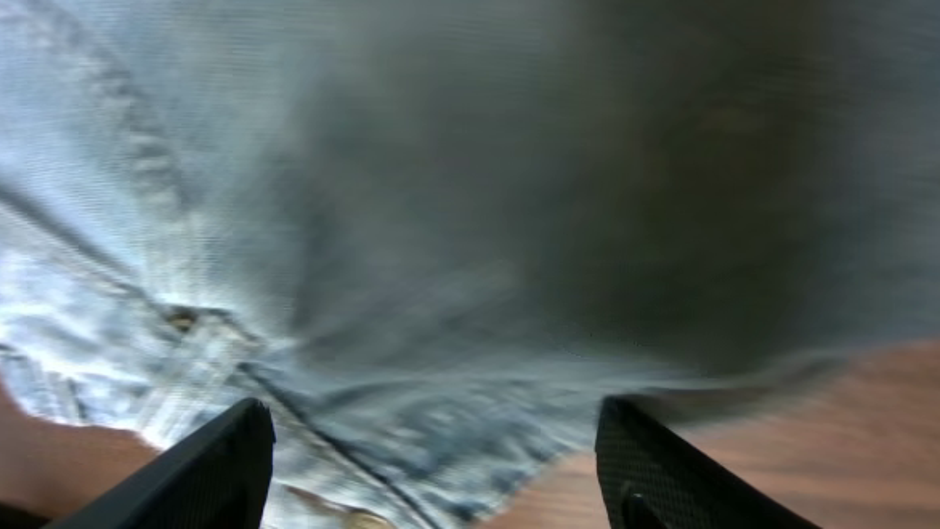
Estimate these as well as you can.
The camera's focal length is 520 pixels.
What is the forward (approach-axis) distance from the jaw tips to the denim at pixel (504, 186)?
~0.7 centimeters.
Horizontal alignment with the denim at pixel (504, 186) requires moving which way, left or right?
Right.
